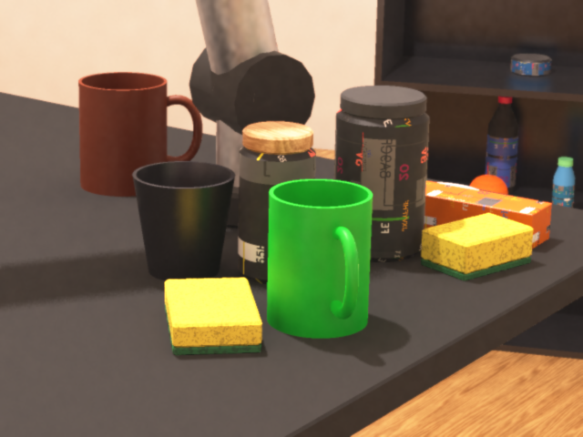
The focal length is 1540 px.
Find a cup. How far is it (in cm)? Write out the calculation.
Position in the image: (183, 217)
Edge pixels: (140, 222), (227, 217)
Apparent span = sqrt((227 - 140)^2 + (222 - 217)^2) = 87 px
True span: about 7.4 cm
Depth = focal length * true span / apparent span = 1540 * 7.4 / 87 = 131.0 cm
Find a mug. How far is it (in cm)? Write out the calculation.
Position in the image: (319, 258)
Edge pixels: (318, 338), (321, 179)
Apparent span = sqrt((321 - 318)^2 + (338 - 179)^2) = 159 px
True span: about 13.3 cm
Depth = focal length * true span / apparent span = 1540 * 13.3 / 159 = 128.8 cm
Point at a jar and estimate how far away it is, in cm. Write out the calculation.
Position in the image: (386, 162)
Edge pixels: (375, 261), (384, 86)
Apparent span = sqrt((384 - 375)^2 + (261 - 86)^2) = 175 px
True span: about 16.0 cm
Depth = focal length * true span / apparent span = 1540 * 16.0 / 175 = 140.8 cm
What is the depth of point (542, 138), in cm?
343.0
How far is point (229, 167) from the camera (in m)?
1.485
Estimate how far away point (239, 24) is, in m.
1.429
